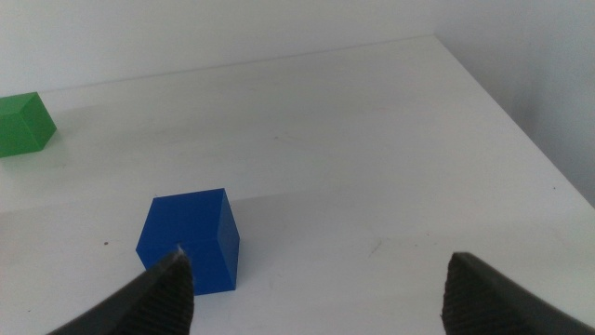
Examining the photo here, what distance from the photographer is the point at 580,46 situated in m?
0.504

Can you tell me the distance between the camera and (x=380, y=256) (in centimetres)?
28.5

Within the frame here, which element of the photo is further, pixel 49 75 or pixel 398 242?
pixel 49 75

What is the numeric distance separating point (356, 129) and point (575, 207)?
0.196 m

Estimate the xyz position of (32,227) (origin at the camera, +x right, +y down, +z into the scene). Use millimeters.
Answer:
(-226, 51, 369)

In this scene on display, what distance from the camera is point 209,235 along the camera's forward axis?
0.820 ft

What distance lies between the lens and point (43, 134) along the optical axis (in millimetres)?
495

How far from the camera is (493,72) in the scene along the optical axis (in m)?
0.643

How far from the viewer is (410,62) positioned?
53.9cm

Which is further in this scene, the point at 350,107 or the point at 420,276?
the point at 350,107

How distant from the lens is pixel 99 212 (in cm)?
37.3

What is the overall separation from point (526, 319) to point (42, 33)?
0.686 metres

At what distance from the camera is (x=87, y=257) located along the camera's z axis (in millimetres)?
327

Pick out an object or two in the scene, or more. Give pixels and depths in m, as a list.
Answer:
- green cube (24, 121): 0.465 m

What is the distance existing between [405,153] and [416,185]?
4.8 centimetres

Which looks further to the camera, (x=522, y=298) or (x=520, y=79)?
(x=520, y=79)

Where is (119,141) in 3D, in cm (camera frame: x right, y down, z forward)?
(-19.4, -3.1, 47.7)

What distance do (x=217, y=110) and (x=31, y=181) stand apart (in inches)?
8.25
